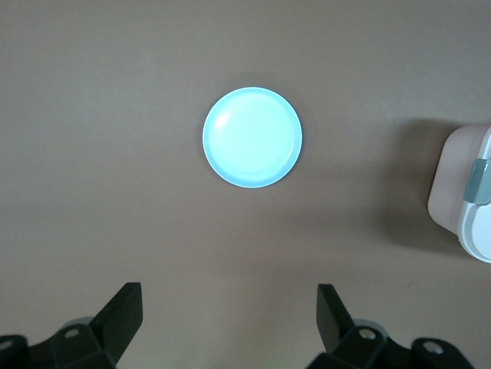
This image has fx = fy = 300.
Horizontal and vertical move so the jaws point at the blue plate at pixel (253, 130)? Report lengths in millimetres. Answer in JSON. Positive means left and down.
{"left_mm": -20, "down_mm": -136}
How far to go forward till I'm level with the blue plate? Report lengths in millimetres. Answer in JSON.
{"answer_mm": 418}
